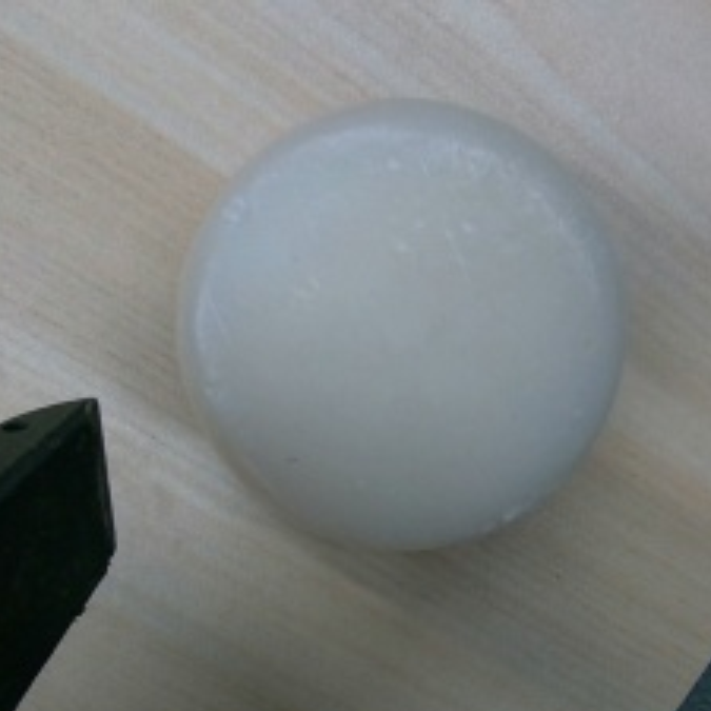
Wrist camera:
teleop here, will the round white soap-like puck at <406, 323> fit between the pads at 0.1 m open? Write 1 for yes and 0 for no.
1

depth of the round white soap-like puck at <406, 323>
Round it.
Around 9 cm.

